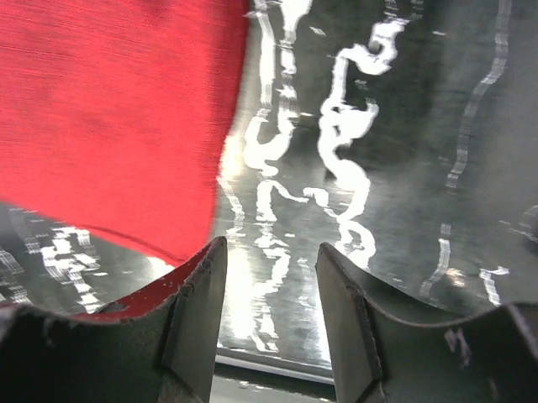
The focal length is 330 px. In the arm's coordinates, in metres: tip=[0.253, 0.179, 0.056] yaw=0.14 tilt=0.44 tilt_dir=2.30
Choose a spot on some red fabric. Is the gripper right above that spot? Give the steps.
Red fabric: at (118, 90)
Going straight down, the gripper lands at: (289, 201)
Gap right in the picture: about -0.091 m
Gap up in the picture: about 0.060 m
Picture right, in the arm's axes = (cos(yaw), sin(yaw)) = (cos(0.14), sin(0.14)) = (0.990, 0.140)
Picture up, in the arm's axes = (-sin(yaw), cos(yaw)) = (-0.140, 0.990)
Move = gap right * picture right + gap up * picture up = -0.091 * (0.990, 0.140) + 0.060 * (-0.140, 0.990) = (-0.098, 0.047) m
New position = tip + move = (0.253, 0.179) + (-0.098, 0.047) = (0.155, 0.226) m
Distance to move = sqrt((-0.098)^2 + 0.047^2) = 0.109 m
Lined up (within 0.02 m)? 0.109 >= 0.02, so no
